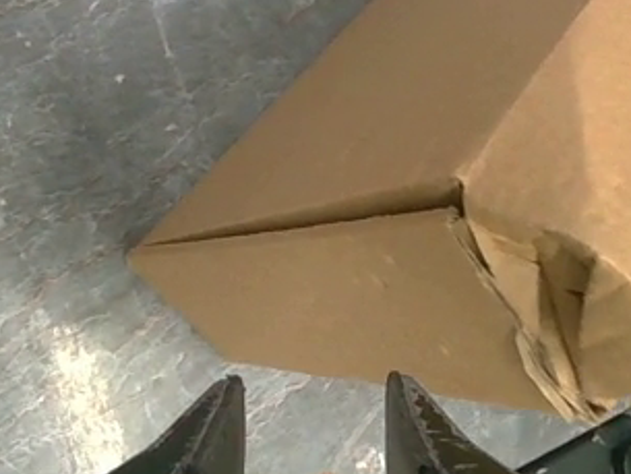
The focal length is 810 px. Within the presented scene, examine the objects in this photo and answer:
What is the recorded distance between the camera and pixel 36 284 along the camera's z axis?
28.6 cm

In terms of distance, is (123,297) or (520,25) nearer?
(520,25)

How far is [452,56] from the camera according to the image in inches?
8.21

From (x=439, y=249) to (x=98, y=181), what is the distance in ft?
0.594

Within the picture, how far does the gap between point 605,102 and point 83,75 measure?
7.89 inches

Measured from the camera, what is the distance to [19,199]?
0.933 ft

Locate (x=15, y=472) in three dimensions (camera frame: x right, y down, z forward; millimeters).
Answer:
(-105, 82, 277)

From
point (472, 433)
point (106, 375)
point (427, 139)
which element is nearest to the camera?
point (427, 139)

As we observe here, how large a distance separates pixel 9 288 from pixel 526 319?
0.638ft

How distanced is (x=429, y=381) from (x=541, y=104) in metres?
0.080

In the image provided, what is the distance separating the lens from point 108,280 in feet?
0.984

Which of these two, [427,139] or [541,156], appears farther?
[427,139]

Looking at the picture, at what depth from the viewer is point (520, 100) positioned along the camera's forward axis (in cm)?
15.5

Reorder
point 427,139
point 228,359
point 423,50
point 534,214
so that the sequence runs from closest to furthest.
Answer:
point 534,214 → point 427,139 → point 423,50 → point 228,359

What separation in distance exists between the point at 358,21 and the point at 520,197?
0.221 meters

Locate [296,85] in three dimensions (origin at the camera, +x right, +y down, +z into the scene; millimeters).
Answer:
(-7, -60, 331)

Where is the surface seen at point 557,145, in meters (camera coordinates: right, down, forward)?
(0.045, -0.017, 0.153)

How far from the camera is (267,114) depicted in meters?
0.326

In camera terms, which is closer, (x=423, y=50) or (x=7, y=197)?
(x=423, y=50)

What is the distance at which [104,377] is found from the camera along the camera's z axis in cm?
29.6

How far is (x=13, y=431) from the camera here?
278 millimetres

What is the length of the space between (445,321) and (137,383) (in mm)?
165

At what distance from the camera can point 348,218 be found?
0.177m
